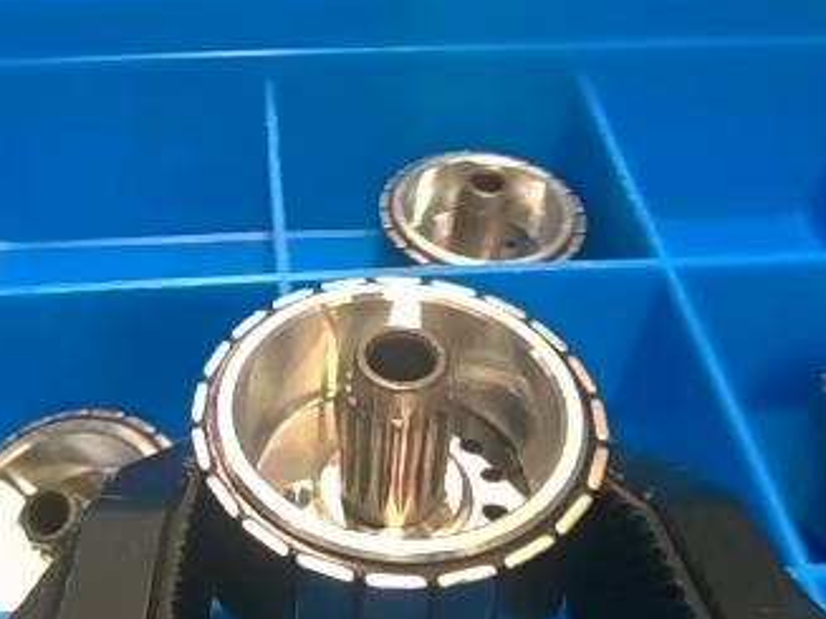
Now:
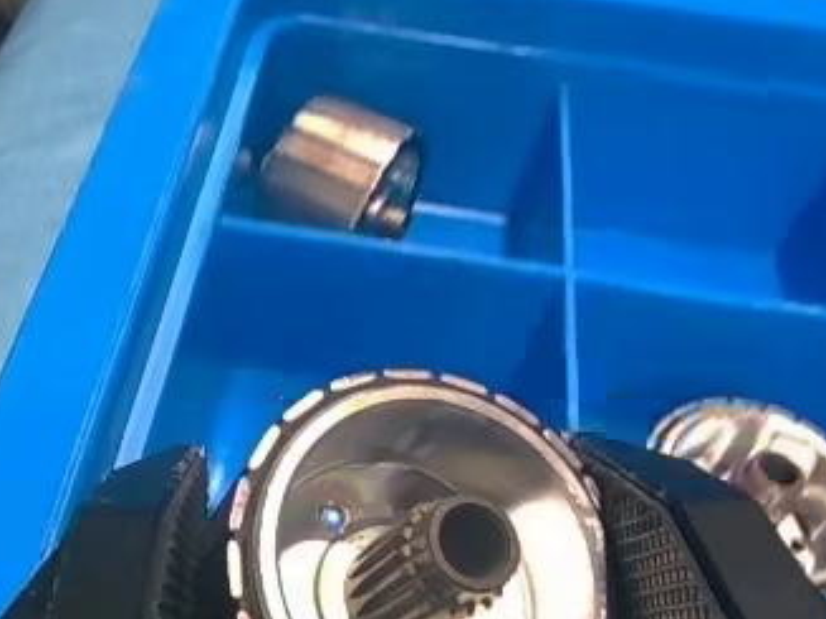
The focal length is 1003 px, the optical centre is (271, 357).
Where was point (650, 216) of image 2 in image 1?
[106, 214]
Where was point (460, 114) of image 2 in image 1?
out of view
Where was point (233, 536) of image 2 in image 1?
on the gripper
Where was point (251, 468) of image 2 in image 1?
moved
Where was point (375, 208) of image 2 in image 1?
out of view
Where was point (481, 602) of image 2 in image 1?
moved
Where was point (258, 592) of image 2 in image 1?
moved
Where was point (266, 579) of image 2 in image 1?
moved
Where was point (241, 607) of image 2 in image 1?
moved
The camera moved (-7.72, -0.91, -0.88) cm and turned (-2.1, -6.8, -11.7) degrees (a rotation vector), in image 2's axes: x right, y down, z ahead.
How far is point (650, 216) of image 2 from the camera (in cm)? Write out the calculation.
Same point in image 1: (106, 214)
Lens distortion: small
Corrected for the turn = (106, 214) rotated by (2.1, 6.8, 11.7) degrees = (261, 160)
Disparity in x = 261 - 650 = -389 px
Pixels from centre = 261 - 271 = -10 px
Depth = (focal length * move right - pixels from centre * move ahead) / disparity = (1003 * (-7.72) - (-10) * (-0.88)) / (-389) = (-7743.16 - 8.8) / (-389) = -7751.96 / (-389) = 19.9 cm
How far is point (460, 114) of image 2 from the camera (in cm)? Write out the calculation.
Same point in image 1: out of view, so can't triangulate
Depth by eye: about 18.6 cm
